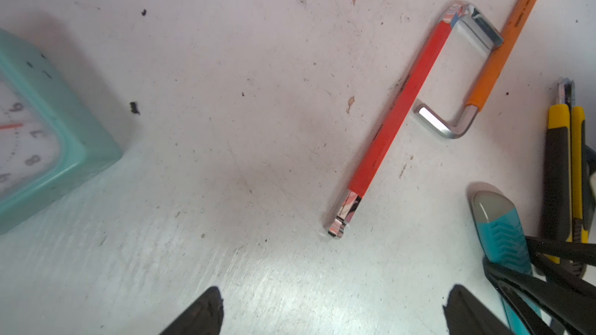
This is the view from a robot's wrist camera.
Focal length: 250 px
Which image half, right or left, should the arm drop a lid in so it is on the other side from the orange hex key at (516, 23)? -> left
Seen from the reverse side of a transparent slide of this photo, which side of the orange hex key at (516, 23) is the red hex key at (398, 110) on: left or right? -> right
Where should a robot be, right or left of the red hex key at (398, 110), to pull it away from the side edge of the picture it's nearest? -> left
